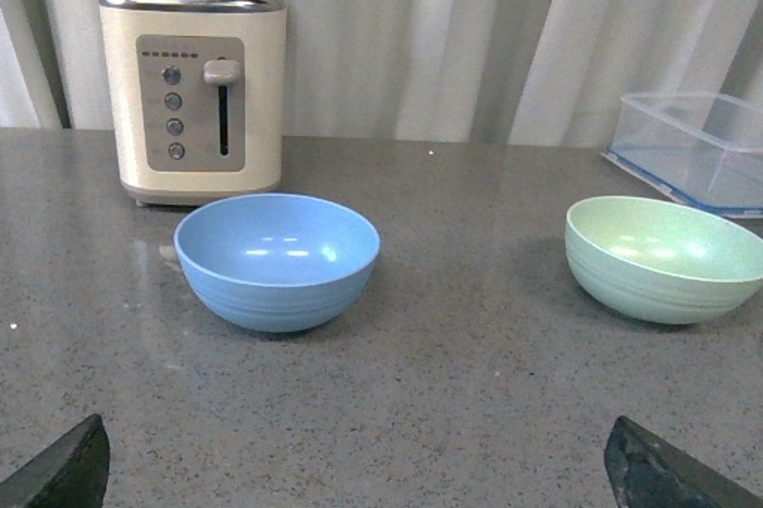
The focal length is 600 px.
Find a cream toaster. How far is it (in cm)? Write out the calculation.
Location: (195, 42)
Opposite edges: (111, 88), (282, 88)
Size in pixels = 282 - 111 = 171 px
Physical size ≈ 14.3 cm
Distance from the camera = focal length · physical size / size in pixels = 600 · 14.3 / 171 = 50.2 cm
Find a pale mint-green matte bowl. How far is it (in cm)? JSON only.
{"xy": [657, 277], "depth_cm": 38.2}
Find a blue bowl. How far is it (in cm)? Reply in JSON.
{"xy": [274, 262], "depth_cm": 46.0}
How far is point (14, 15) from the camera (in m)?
0.69
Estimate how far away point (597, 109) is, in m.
0.78
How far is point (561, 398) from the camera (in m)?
0.36
